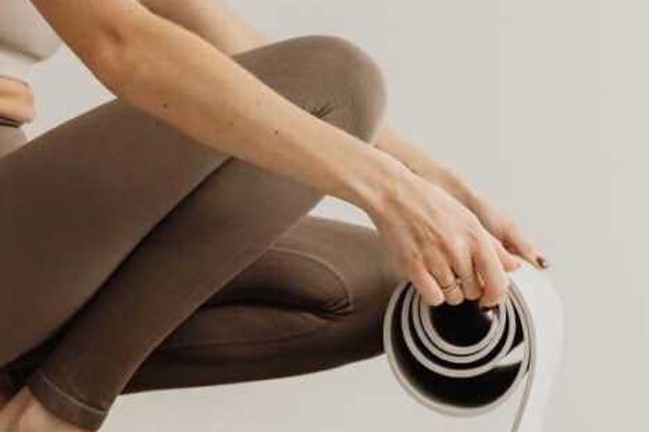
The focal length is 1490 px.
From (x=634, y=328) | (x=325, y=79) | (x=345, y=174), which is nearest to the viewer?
(x=345, y=174)

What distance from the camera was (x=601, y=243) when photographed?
289 cm

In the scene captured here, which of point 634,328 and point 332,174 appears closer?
point 332,174

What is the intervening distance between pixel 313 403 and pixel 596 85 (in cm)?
83

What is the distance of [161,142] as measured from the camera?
1.64 meters

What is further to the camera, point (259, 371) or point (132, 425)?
point (132, 425)

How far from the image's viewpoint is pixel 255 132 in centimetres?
144

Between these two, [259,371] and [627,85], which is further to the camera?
[627,85]

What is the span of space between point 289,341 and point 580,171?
1.17m

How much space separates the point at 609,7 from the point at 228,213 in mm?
1454

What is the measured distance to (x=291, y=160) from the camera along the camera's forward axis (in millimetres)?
1429

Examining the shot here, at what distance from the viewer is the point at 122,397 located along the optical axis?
2.91 meters

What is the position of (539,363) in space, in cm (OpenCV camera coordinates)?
(23, 16, 157)

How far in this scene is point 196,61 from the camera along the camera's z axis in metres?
1.45

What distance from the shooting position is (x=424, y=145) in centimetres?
291

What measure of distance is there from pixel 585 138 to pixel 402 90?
368 mm

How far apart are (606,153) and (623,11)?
10.8 inches

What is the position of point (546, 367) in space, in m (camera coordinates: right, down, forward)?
(0.24, 0.17, 1.62)

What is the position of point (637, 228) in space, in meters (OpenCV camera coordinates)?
(0.61, 0.02, 2.89)

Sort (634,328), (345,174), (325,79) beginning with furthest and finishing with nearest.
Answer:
(634,328), (325,79), (345,174)

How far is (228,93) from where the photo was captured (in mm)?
1444

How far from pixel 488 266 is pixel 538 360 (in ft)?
0.67

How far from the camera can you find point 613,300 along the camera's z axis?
2.89 metres
